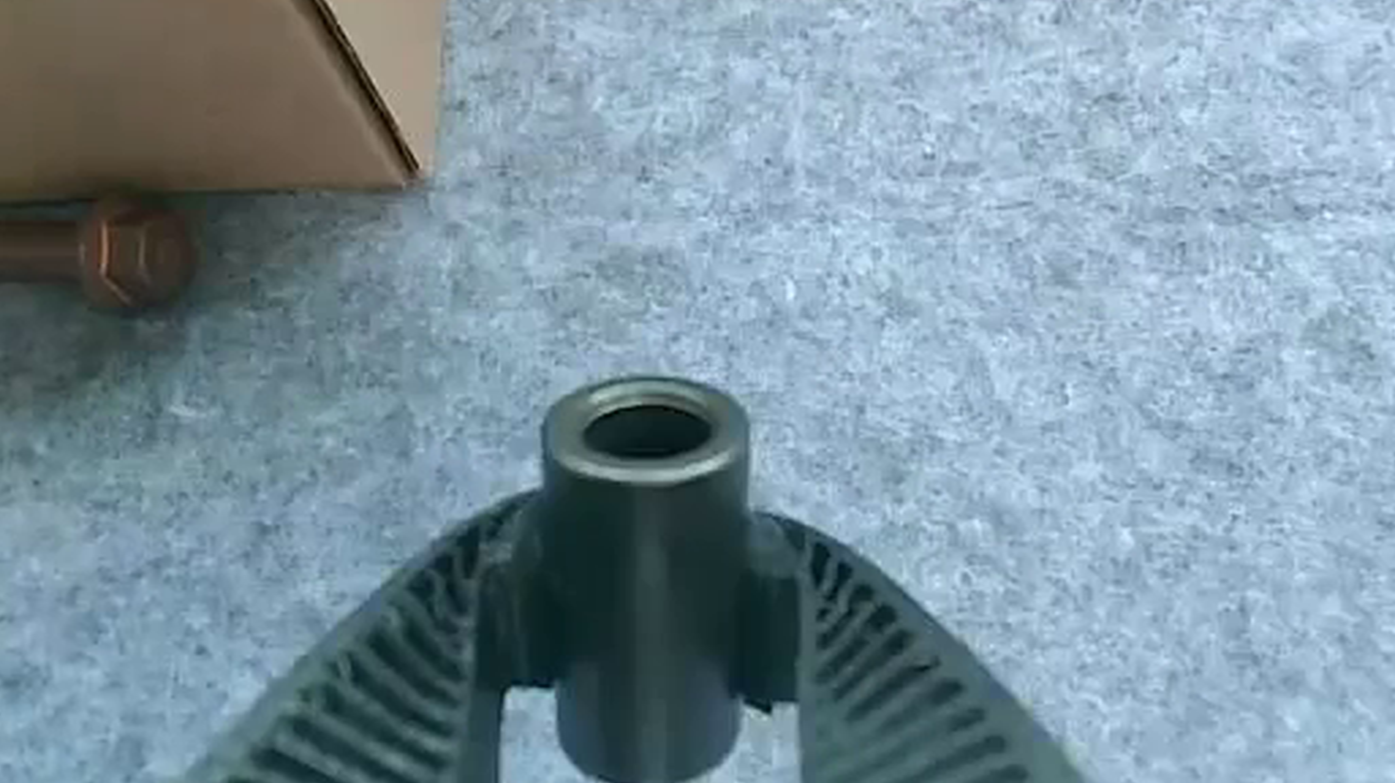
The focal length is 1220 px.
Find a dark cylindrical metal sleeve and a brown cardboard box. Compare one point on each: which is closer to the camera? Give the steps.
Dark cylindrical metal sleeve: at (643, 509), depth ≈ 10.7 cm
Brown cardboard box: at (273, 63), depth ≈ 17.0 cm
Depths: 10.7 < 17.0
Answer: dark cylindrical metal sleeve
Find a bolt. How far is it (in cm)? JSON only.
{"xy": [129, 254], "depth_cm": 19.0}
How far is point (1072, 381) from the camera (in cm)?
18.5
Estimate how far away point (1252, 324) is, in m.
0.188
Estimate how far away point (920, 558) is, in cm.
17.7
